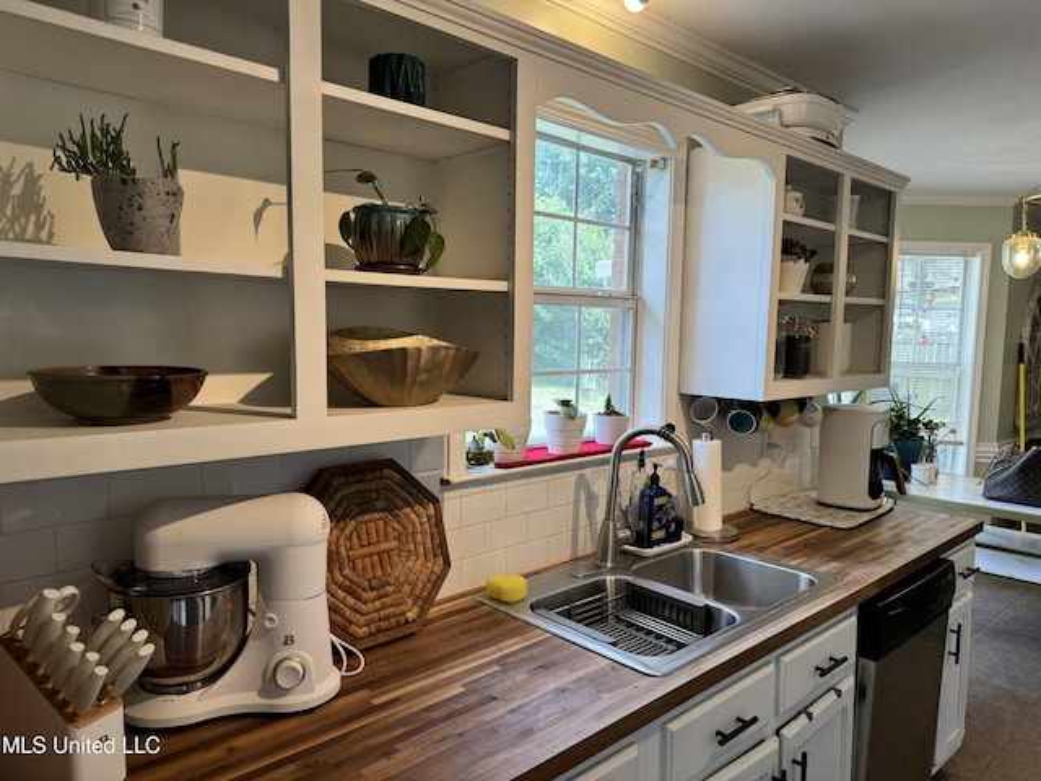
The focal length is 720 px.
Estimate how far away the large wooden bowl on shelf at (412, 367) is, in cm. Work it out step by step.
Opposite edges: (327, 335), (476, 360)
Physical size ~ 28.0 cm
Size in pixels = sqrt((476 - 327)**2 + (360 - 335)**2) = 151 px
Depth = focal length * physical size / size in pixels = 720 * 28.0 / 151 = 133.5 cm
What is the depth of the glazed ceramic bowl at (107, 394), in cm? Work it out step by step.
Opposite edges: (30, 383), (205, 383)
Physical size ~ 24.4 cm
Size in pixels = 205 - 30 = 175 px
Depth = focal length * physical size / size in pixels = 720 * 24.4 / 175 = 100.4 cm
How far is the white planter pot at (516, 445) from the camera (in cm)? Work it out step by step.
Opposite edges: (511, 426), (511, 464)
Physical size ~ 10.3 cm
Size in pixels = 464 - 426 = 38 px
Depth = focal length * physical size / size in pixels = 720 * 10.3 / 38 = 195.2 cm
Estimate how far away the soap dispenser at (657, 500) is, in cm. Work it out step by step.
Opposite edges: (658, 464), (650, 548)
Physical size ~ 24.7 cm
Size in pixels = sqrt((658 - 650)**2 + (548 - 464)**2) = 84 px
Depth = focal length * physical size / size in pixels = 720 * 24.7 / 84 = 211.7 cm
